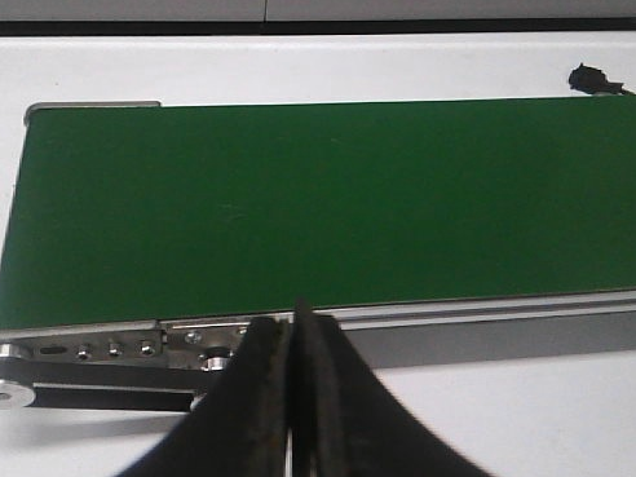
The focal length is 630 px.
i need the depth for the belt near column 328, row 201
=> Around 354 millimetres
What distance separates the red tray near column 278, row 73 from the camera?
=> Not in view
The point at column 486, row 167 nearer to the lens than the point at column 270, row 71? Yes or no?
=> Yes
